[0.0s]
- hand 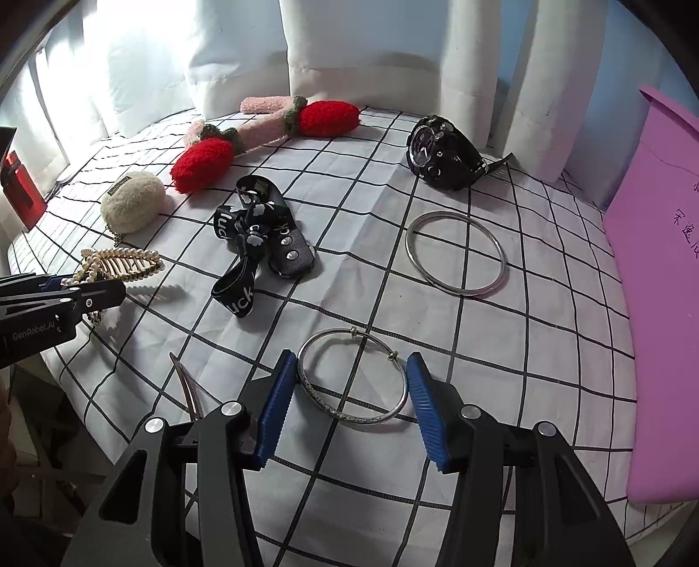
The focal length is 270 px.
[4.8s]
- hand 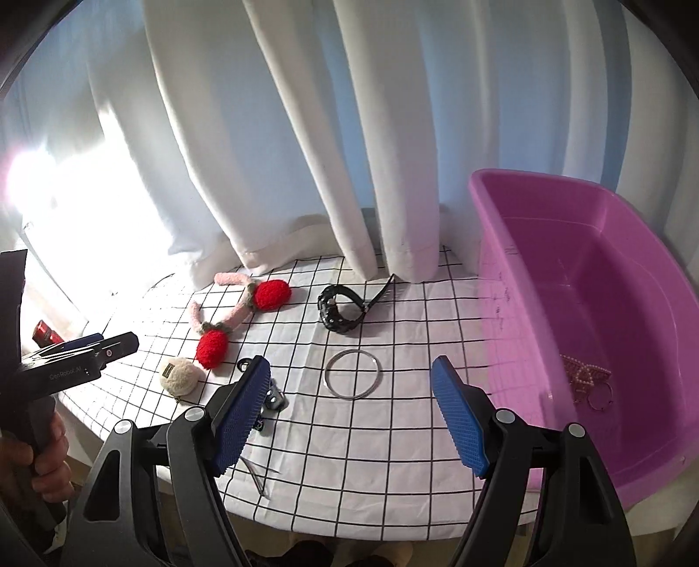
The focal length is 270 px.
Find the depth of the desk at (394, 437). I'd estimate 10.8 inches.
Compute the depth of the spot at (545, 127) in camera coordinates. Close to 9.8 inches.
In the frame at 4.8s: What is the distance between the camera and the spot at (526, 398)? About 6.0 inches from the camera.
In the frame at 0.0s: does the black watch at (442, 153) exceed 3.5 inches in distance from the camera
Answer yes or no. yes
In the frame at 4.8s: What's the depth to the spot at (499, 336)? 9.5 inches from the camera.
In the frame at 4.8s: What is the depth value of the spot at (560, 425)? Close to 3.5 inches.
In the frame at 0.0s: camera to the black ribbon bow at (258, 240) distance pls Its depth is about 5.5 inches.
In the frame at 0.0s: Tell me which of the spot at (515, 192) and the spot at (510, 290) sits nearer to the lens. That would be the spot at (510, 290).
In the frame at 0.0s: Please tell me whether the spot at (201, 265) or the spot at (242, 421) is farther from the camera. I think the spot at (201, 265).
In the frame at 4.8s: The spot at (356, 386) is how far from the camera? I'd estimate 12.9 inches.
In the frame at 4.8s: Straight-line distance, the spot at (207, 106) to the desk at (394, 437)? roughly 19.7 inches
